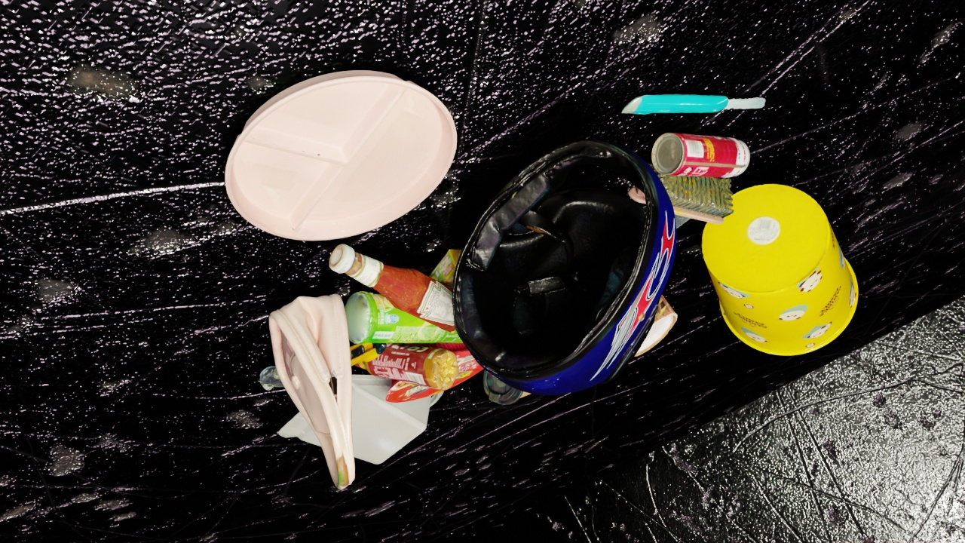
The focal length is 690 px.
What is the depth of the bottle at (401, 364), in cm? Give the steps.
Edges: (358, 365), (452, 386)
Actual span ≈ 14.1 cm
Span in the image = sqrt((452 - 358)^2 + (386 - 365)^2) = 96 px
Depth = focal length * actual span / span in the image = 690 * 14.1 / 96 = 101.3 cm
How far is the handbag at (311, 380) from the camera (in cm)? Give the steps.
Edges: (313, 296), (339, 489)
Actual span ≈ 25.4 cm
Span in the image = sqrt((339 - 313)^2 + (489 - 296)^2) = 195 px
Depth = focal length * actual span / span in the image = 690 * 25.4 / 195 = 89.9 cm
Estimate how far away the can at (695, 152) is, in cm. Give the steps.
Edges: (651, 153), (749, 159)
Actual span ≈ 12.9 cm
Span in the image = sqrt((749 - 651)^2 + (159 - 153)^2) = 98 px
Depth = focal length * actual span / span in the image = 690 * 12.9 / 98 = 90.8 cm
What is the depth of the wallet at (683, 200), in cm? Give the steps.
Edges: (633, 193), (728, 202)
Actual span ≈ 14.3 cm
Span in the image = sqrt((728 - 633)^2 + (202 - 193)^2) = 95 px
Depth = focal length * actual span / span in the image = 690 * 14.3 / 95 = 103.9 cm
